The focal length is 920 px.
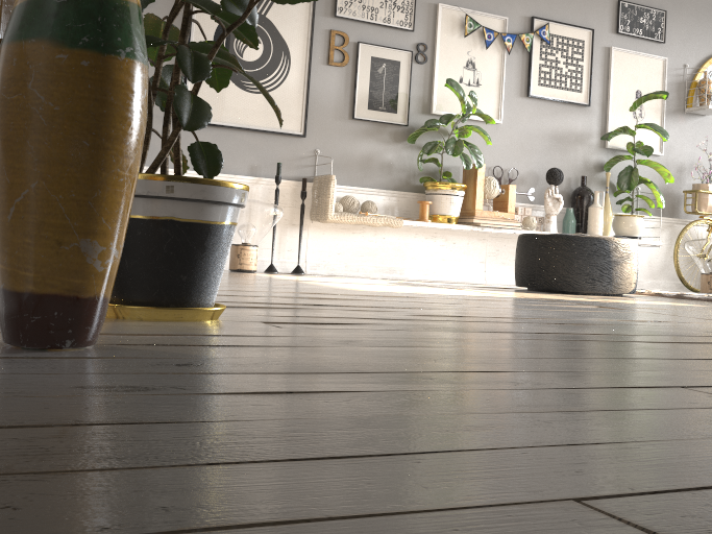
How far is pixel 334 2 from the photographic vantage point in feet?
19.9

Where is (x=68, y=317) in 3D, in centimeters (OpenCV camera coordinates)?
(-40, 7, 133)

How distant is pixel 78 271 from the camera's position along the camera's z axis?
132 cm

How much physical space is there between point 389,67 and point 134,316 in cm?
459

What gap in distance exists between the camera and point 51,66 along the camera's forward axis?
1.28m

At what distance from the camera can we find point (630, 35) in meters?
7.06

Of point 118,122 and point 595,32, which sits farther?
point 595,32

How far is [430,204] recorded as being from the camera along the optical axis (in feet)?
20.3

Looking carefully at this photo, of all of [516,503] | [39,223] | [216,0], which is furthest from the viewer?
[216,0]

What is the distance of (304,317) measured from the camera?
225cm

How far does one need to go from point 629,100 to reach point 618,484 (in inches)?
269

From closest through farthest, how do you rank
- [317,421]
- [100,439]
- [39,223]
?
1. [100,439]
2. [317,421]
3. [39,223]

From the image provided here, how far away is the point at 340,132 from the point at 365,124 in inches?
7.6

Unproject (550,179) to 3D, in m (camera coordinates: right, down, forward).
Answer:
(1.42, -0.63, 6.61)

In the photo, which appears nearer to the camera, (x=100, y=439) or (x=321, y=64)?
(x=100, y=439)

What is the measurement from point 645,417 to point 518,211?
567 centimetres

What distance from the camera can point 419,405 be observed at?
3.40ft

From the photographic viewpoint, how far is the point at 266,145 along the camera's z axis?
5918 millimetres

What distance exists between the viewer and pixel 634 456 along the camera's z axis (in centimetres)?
82

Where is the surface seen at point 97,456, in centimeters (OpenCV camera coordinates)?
(-19, 14, 73)

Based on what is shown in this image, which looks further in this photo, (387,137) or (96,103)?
(387,137)

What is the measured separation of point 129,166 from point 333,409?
1.86 feet

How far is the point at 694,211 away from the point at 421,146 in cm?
244
